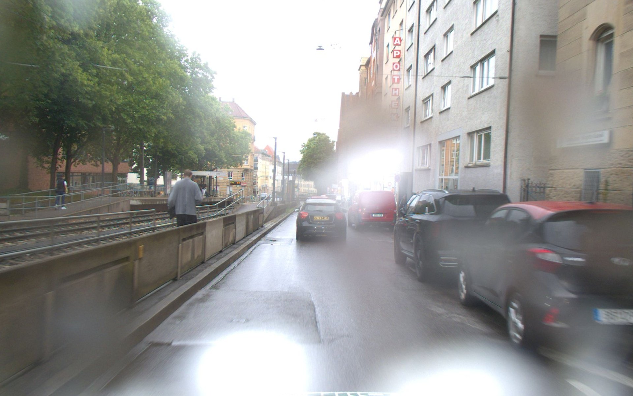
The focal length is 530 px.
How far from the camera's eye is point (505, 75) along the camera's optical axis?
61.3 ft

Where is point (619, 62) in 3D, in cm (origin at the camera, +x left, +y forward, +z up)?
(-656, 1170, 277)

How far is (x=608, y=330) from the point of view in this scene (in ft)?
16.0

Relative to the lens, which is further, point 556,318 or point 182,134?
point 182,134

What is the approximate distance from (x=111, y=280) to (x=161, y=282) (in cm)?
190

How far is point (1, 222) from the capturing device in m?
18.7

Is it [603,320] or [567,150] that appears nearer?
[603,320]

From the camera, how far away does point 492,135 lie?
19.7 m

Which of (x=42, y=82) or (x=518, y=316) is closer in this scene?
(x=518, y=316)

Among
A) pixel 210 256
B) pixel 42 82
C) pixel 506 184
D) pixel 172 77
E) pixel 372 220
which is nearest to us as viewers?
pixel 210 256

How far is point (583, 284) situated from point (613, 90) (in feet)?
28.2

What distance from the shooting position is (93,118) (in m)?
36.3

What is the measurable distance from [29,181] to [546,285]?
5074 centimetres

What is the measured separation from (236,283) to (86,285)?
4.91 metres

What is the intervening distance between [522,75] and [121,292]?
51.1ft

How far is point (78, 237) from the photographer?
1797cm

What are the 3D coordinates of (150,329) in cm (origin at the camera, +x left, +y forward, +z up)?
(191, 594, -143)

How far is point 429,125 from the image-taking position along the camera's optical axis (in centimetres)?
3093

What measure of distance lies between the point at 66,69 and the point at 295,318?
26.0 m

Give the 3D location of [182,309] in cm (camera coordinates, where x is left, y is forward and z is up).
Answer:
(190, 727, -149)

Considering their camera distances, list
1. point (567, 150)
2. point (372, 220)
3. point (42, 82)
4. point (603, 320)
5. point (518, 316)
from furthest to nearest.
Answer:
point (42, 82)
point (372, 220)
point (567, 150)
point (518, 316)
point (603, 320)

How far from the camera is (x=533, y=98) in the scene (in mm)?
17781

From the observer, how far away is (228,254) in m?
12.8
